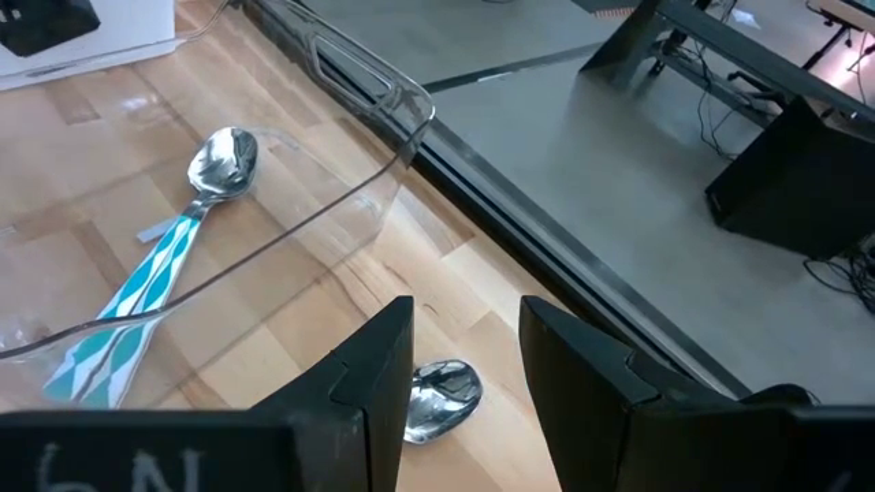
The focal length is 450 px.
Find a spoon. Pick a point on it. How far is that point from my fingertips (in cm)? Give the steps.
Where the fingertips would meet: at (478, 317), depth ≈ 10.9 cm
Spoon: at (440, 390), depth ≈ 25.5 cm
Forward = object depth - fingertip depth = 25.5 - 10.9 = 14.6 cm
Right of the fingertips ≈ -0.7 cm
Down from the fingertips ≈ 6.7 cm
Total distance = √(forward² + right² + down²) = √(14.6² + (-0.7)² + 6.7²) = 16.1 cm
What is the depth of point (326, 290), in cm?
29.6
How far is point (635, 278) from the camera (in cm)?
168.9
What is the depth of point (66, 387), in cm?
21.4
